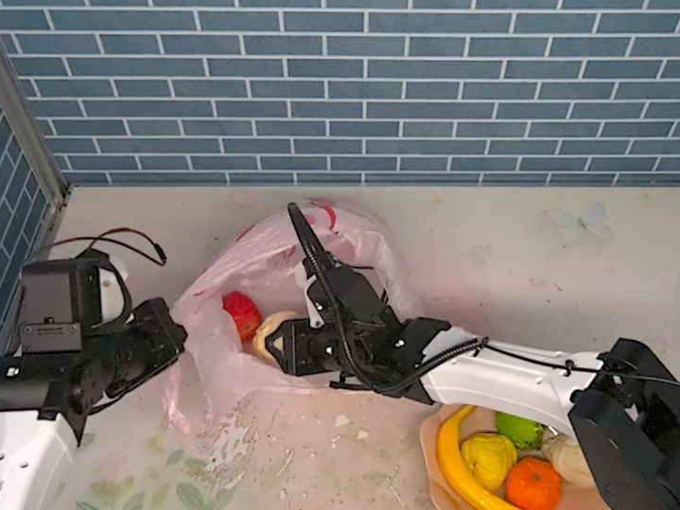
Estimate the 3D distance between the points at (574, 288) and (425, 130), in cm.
35.9
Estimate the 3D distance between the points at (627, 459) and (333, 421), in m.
0.497
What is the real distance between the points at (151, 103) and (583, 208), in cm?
75.8
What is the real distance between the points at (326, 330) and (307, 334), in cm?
10.0
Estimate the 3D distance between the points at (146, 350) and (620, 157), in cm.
90.3
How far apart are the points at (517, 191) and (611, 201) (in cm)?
16.7
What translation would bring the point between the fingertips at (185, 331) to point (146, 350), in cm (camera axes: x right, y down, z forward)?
-1.1, 0.6, -11.2
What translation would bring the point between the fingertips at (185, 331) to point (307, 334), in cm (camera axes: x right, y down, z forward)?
13.8, 0.8, 2.9
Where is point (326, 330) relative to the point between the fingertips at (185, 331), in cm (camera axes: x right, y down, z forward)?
16.5, -0.9, -6.6
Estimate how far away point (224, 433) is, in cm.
94.0
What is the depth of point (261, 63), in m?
1.071
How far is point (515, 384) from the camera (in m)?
0.591
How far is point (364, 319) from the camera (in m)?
0.722
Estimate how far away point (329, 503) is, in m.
0.881
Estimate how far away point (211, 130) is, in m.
1.174
